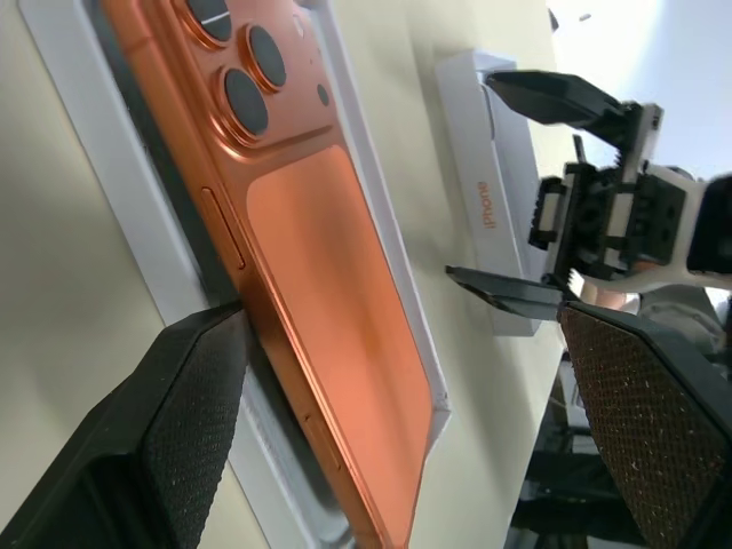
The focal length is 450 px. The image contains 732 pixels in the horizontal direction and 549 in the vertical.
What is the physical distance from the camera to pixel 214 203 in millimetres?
96

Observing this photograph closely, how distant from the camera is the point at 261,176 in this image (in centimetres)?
10.5

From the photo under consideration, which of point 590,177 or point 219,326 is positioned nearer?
point 219,326

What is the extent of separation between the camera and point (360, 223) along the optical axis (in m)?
0.151

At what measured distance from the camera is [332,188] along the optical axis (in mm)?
137

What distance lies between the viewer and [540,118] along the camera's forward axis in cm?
20.7

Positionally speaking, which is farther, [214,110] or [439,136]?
[439,136]

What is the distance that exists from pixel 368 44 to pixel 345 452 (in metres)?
0.199

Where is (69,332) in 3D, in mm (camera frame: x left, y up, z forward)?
(67, -12, 101)

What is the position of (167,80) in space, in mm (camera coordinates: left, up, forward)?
(40, 39, 89)

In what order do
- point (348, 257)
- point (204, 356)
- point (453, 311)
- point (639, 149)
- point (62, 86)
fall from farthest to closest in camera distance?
point (453, 311), point (639, 149), point (348, 257), point (62, 86), point (204, 356)

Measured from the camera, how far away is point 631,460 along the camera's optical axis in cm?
7.4

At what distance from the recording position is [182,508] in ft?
0.212

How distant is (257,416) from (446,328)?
0.159 m

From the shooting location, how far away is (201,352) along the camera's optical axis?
0.244 ft

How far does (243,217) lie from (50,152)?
0.047m

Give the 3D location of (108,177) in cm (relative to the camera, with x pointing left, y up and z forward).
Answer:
(6.2, 2.4, 10.7)

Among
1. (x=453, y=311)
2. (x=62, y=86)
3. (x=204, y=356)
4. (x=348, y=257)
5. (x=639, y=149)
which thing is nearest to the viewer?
(x=204, y=356)

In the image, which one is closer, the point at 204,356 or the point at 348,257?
the point at 204,356

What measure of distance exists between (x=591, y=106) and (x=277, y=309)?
166 millimetres

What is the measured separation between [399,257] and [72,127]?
0.400 ft

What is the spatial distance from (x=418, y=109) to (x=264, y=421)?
20.7cm

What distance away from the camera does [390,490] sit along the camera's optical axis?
13.2 centimetres
